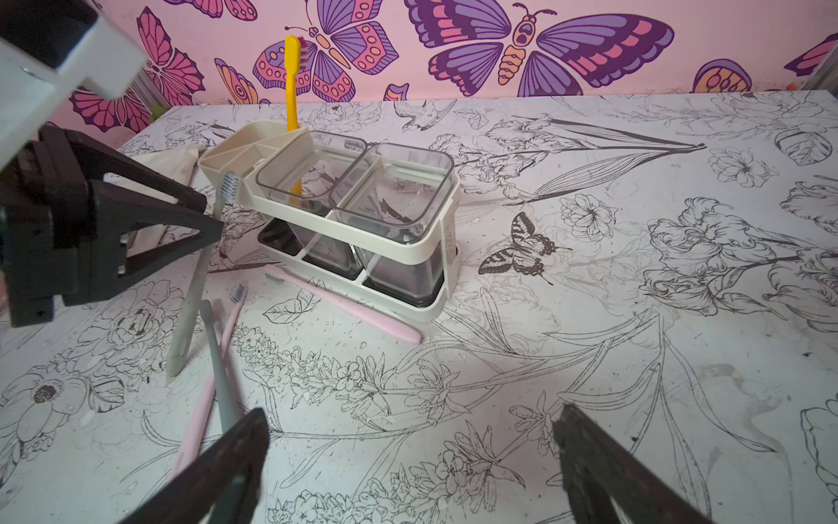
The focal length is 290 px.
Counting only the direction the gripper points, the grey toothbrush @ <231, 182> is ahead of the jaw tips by 17.7cm.
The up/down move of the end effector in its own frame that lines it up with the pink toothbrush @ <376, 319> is 7.6cm down.
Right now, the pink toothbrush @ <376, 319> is 17.1cm from the gripper tips.
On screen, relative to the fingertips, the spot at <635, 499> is lower.
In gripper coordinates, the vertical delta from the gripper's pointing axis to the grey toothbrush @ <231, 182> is 3.1cm up.
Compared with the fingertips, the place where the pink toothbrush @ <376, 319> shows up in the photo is higher.
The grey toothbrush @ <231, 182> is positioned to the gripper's left.
